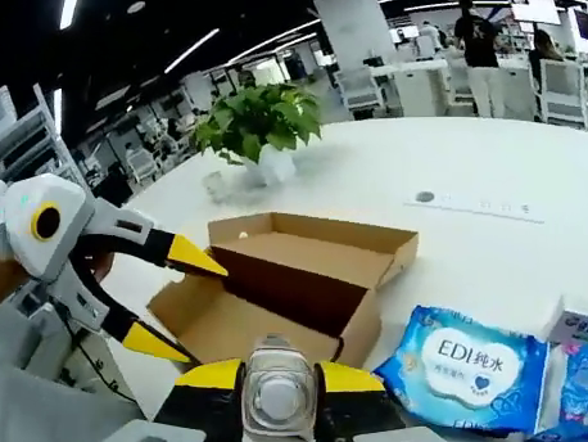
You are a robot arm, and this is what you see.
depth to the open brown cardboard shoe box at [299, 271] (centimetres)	31.4
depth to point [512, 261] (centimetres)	29.9
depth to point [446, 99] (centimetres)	274.4
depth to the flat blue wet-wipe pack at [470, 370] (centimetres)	18.8
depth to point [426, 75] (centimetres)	245.0
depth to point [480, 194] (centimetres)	44.4
